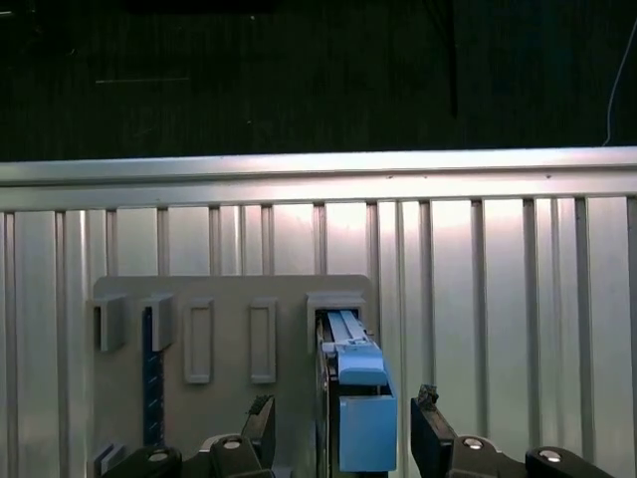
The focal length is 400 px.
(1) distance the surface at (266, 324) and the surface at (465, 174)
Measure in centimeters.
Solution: 18.5
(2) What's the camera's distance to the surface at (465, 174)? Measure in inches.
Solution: 11.7
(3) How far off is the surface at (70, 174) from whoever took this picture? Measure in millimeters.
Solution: 295
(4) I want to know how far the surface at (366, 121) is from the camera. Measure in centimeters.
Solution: 110.7
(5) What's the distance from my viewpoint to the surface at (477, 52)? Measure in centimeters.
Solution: 111.5
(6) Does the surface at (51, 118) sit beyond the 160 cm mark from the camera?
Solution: nope
